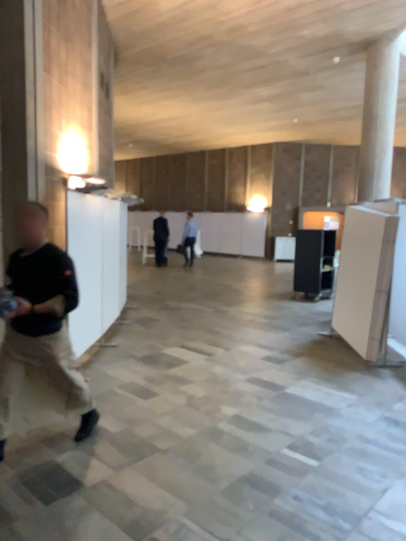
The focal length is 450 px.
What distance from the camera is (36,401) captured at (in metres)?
3.09

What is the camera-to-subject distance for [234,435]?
350cm

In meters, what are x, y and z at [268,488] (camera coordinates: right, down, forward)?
(0.41, 1.40, 2.84)

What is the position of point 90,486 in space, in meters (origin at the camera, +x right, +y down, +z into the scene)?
(-0.71, 1.37, 2.81)

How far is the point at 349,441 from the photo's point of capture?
3.44 metres

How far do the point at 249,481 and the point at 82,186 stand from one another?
3.37 meters

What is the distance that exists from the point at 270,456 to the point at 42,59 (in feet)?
13.2

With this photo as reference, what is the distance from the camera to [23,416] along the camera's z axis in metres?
3.01

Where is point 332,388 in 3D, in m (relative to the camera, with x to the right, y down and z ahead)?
(1.27, 1.19, 4.45)

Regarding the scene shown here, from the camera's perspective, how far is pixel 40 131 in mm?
4332

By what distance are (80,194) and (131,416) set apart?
251 centimetres

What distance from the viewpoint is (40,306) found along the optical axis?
2850 millimetres

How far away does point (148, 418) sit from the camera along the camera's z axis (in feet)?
12.3

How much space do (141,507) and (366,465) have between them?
1573 millimetres

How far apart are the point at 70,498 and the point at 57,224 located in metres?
2.92

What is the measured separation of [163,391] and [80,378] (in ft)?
3.78

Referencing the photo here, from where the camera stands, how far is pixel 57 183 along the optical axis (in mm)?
4723

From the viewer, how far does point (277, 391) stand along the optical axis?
4387 mm
